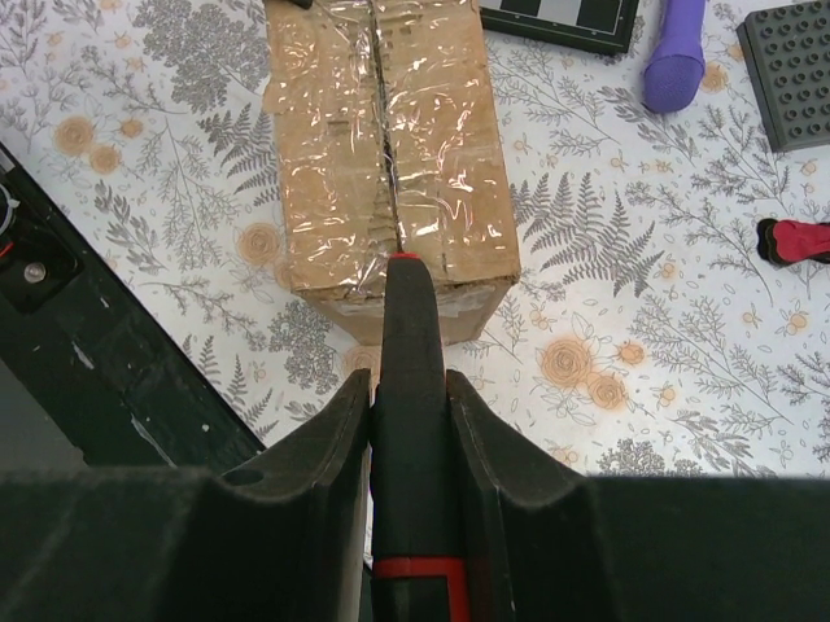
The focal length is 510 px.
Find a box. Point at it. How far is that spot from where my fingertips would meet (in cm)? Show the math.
Where the fingertips would meet: at (410, 382), depth ≈ 14.9 cm
Box: at (379, 93), depth ≈ 24.2 cm
Forward = object depth - fingertip depth = 24.2 - 14.9 = 9.3 cm
Right of the fingertips ≈ -1.6 cm
Down from the fingertips ≈ -12.5 cm
Distance = √(forward² + right² + down²) = √(9.3² + (-1.6)² + (-12.5)²) = 15.7 cm
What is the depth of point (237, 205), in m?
0.466
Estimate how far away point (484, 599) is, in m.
0.071
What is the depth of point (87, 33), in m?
0.499
